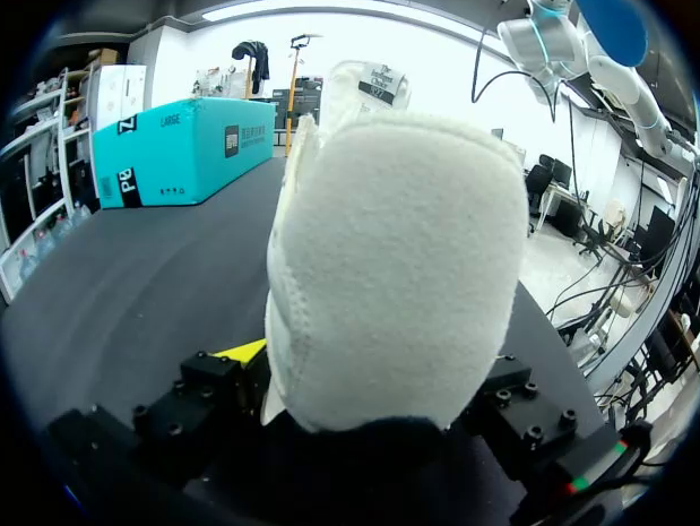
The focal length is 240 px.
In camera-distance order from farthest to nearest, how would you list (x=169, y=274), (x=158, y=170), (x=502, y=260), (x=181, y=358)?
(x=158, y=170)
(x=169, y=274)
(x=181, y=358)
(x=502, y=260)

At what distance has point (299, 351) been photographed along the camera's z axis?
0.166ft

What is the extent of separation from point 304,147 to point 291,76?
297.3 centimetres

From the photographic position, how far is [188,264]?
7.05 inches

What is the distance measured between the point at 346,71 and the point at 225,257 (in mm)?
182

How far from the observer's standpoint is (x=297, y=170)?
0.318 ft

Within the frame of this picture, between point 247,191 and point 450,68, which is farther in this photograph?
point 450,68

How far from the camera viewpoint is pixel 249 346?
0.302 feet

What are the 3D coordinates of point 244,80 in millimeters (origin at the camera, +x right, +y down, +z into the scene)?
(-1278, -2182, 2032)

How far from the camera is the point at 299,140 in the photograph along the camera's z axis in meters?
0.101

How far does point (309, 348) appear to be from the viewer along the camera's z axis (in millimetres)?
49

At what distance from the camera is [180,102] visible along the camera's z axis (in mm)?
198

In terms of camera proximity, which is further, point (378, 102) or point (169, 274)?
point (169, 274)

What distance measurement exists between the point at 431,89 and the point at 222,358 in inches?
129.91

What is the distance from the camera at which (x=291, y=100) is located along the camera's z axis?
79.93 inches

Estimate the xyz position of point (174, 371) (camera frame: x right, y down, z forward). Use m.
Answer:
(-0.101, 0.063, 0.099)

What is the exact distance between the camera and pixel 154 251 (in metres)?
0.186

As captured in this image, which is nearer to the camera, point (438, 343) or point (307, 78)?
point (438, 343)

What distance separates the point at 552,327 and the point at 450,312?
215 millimetres

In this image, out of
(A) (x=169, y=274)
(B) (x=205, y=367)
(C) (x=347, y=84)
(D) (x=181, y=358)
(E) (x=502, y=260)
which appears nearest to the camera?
(E) (x=502, y=260)

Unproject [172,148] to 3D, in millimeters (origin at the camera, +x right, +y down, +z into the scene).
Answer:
(-248, -157, 234)

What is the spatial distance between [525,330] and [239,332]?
0.220 m

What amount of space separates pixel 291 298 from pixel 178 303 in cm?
14.7
